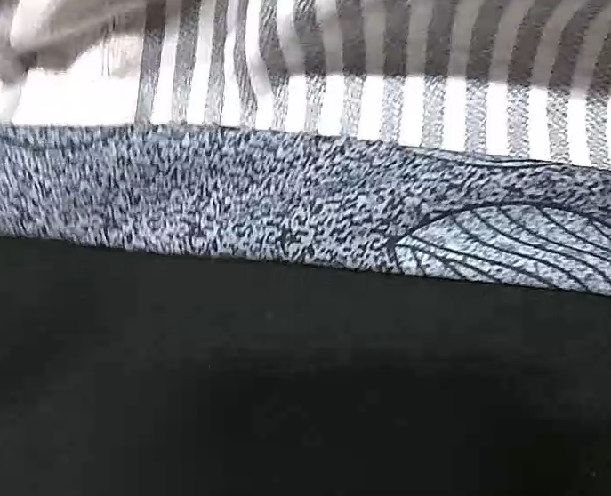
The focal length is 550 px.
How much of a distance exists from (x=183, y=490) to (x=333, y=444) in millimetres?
40

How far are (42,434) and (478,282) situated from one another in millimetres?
137

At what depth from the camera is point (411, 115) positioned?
16.5cm

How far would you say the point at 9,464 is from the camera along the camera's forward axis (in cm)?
13.5

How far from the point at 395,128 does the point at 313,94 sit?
30 mm

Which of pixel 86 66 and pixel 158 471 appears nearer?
pixel 158 471

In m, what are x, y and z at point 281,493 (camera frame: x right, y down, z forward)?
(-0.007, 0.059, 0.123)

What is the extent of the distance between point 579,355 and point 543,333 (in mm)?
13

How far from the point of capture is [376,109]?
0.168 m

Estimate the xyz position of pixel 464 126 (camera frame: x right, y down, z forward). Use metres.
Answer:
(0.047, -0.038, 0.160)

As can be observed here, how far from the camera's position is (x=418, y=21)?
14.9cm

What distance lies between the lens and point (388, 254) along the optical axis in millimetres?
160

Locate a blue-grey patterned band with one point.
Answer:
(352, 210)

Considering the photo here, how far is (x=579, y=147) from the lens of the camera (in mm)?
153

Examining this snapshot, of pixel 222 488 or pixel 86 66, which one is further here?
pixel 86 66

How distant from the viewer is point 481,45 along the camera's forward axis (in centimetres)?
15.2

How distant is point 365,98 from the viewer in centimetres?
17.0
